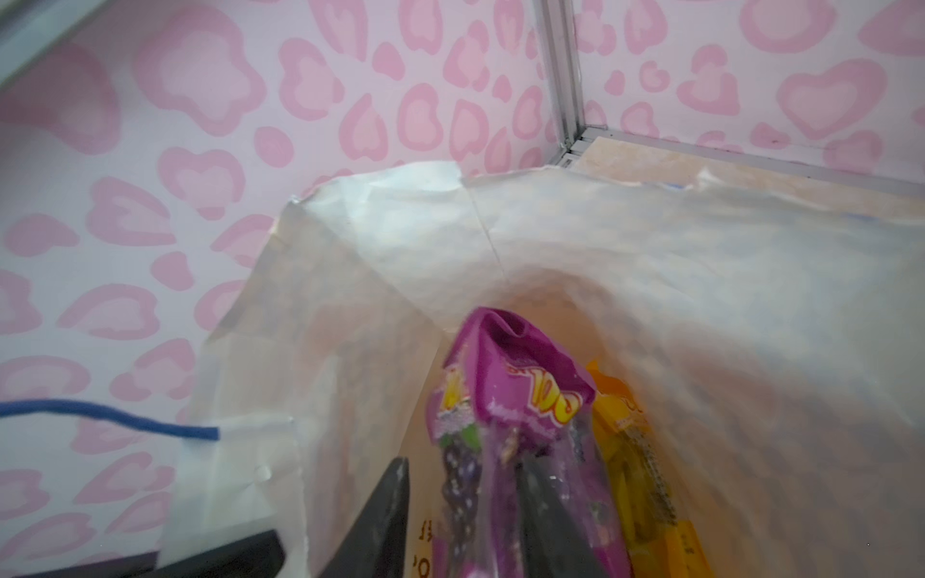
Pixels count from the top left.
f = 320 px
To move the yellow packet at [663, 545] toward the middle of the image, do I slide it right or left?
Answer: left
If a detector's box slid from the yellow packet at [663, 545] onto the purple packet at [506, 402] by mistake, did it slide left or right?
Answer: left
